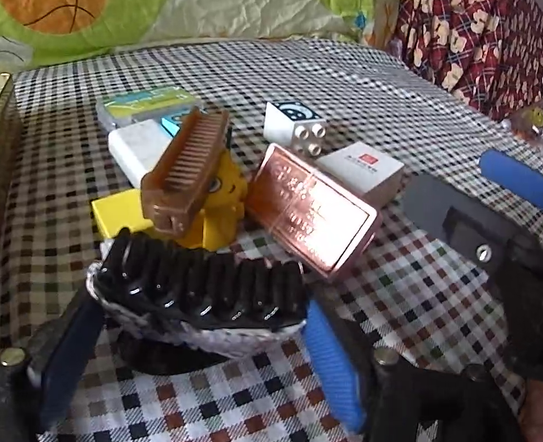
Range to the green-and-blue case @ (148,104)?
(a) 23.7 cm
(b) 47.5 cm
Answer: a
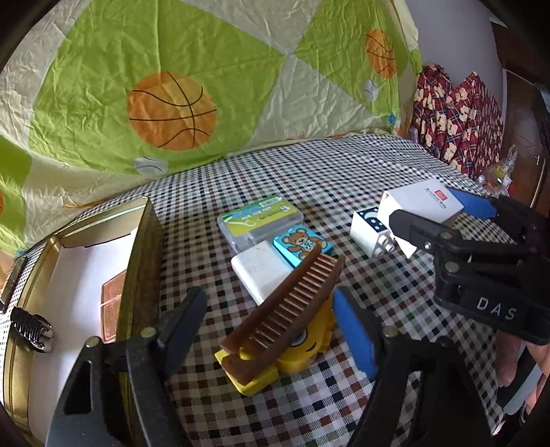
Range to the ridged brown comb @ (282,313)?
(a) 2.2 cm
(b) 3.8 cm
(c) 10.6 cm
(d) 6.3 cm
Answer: c
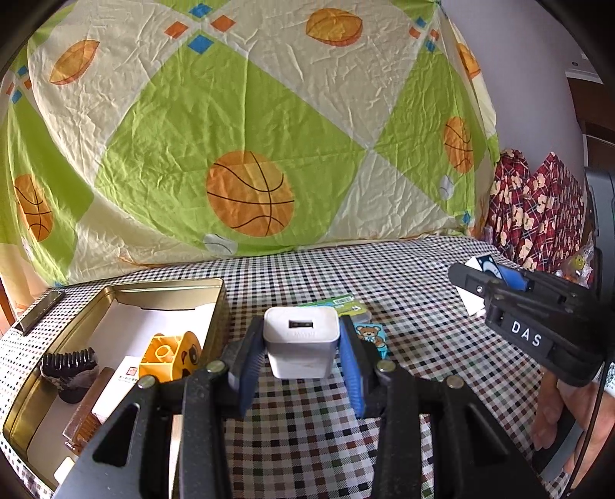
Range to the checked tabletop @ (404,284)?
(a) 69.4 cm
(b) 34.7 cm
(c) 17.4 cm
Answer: b
